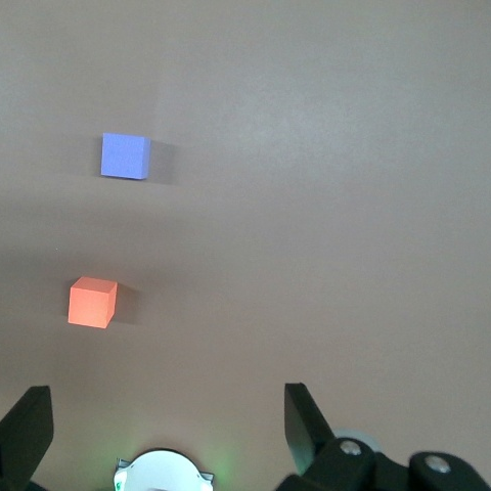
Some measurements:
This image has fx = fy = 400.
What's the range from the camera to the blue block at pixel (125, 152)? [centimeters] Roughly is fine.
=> 56 cm
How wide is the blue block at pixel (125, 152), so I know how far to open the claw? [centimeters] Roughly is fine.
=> 7 cm
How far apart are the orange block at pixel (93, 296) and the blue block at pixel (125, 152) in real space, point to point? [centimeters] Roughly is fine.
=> 23 cm
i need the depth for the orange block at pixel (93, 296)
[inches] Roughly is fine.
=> 24 in
